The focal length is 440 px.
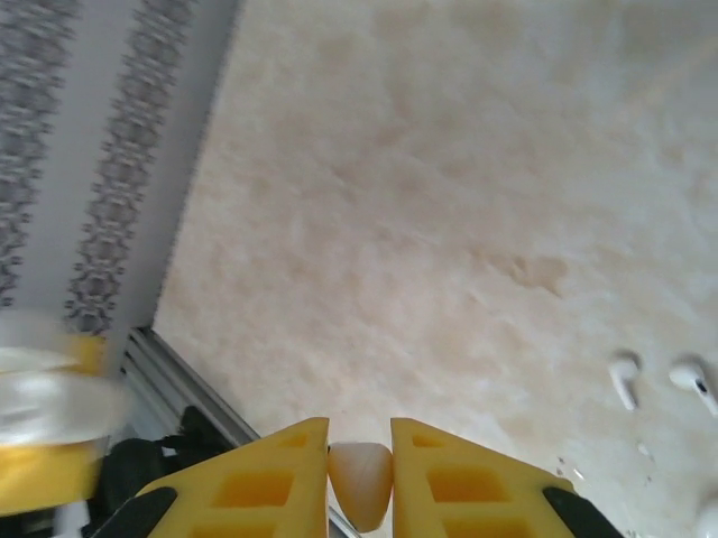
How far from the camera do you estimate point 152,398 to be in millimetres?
665

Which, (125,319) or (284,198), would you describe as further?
(125,319)

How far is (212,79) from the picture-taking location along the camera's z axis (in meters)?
0.69

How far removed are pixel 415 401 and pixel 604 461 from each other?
0.476 feet

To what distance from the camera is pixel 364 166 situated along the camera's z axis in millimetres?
438

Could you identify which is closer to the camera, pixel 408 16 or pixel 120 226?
pixel 408 16

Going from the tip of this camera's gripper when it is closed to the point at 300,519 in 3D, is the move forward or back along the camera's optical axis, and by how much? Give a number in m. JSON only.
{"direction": "back", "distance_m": 0.037}

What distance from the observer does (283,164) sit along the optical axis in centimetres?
51.8

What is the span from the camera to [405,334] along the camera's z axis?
389mm

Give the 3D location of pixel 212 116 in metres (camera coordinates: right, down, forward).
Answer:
(-0.211, -0.227, 0.630)

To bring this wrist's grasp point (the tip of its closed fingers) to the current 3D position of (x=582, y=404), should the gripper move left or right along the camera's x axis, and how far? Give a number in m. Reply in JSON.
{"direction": "right", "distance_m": 0.150}

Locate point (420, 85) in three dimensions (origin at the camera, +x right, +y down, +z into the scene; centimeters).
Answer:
(5.6, -17.3, 40.3)

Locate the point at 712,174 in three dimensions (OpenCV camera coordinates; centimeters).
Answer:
(21.2, -6.0, 26.1)

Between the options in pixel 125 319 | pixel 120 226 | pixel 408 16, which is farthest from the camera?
pixel 125 319

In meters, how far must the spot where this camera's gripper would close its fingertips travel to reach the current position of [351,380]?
0.34

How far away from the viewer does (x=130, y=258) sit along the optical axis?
690mm

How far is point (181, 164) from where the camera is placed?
69.6 cm

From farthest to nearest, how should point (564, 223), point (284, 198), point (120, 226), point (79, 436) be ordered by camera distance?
point (120, 226)
point (284, 198)
point (564, 223)
point (79, 436)

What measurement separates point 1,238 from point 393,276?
0.52 m

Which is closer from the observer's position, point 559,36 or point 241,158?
point 559,36

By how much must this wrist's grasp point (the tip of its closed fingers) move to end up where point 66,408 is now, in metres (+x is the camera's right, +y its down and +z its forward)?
(-0.090, 0.006, 0.041)

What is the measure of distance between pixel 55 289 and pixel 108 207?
0.455 feet

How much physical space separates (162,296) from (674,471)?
64.7 centimetres

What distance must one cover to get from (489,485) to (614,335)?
0.858 ft

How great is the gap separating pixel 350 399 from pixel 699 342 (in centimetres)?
27.7

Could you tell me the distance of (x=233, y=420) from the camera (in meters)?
0.53

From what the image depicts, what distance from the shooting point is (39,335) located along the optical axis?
0.430 feet
